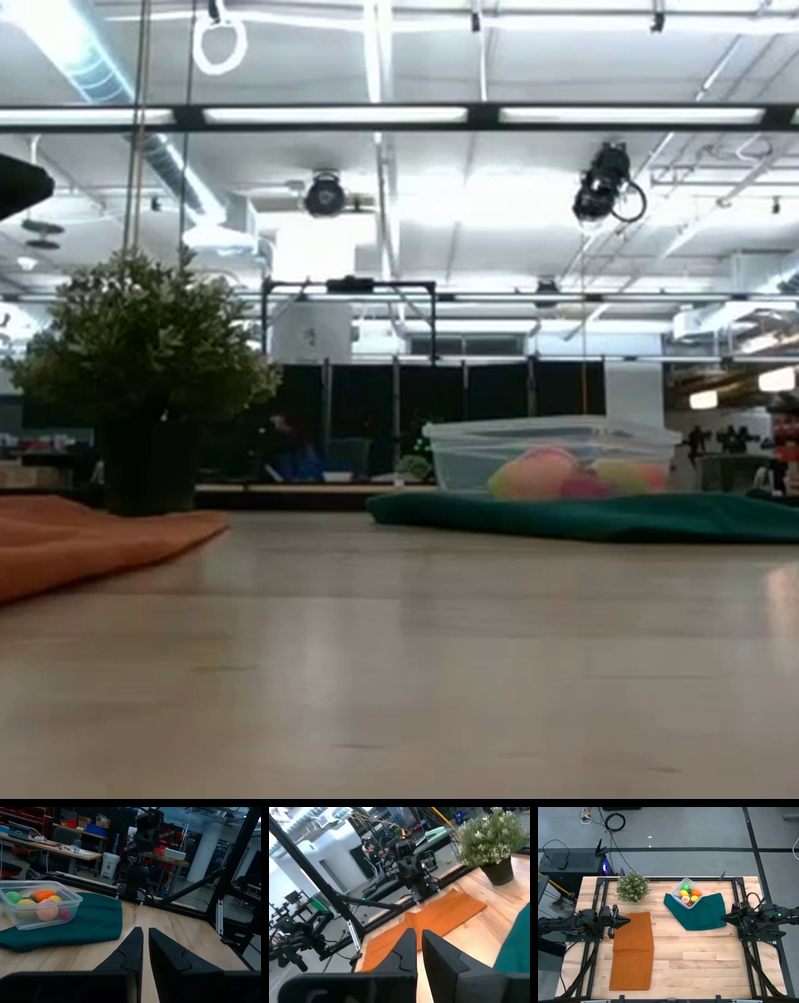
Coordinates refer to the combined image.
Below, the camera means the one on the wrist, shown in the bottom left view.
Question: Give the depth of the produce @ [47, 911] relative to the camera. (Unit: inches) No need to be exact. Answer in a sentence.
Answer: From where the picture was taken, the produce @ [47, 911] is about 16 in away.

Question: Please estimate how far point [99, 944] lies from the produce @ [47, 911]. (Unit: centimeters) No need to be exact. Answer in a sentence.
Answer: Point [99, 944] and the produce @ [47, 911] sit about 14 cm from each other.

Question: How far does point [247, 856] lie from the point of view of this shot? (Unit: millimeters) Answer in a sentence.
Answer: Point [247, 856] lies at roughly 5285 mm from the camera.

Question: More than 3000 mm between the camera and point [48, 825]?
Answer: yep

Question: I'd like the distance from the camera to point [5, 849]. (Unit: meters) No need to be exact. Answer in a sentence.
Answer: Point [5, 849] has a depth from the camera of 4.06 m.

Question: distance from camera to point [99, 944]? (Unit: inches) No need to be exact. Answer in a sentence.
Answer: The distance from the camera to point [99, 944] is 17 in.

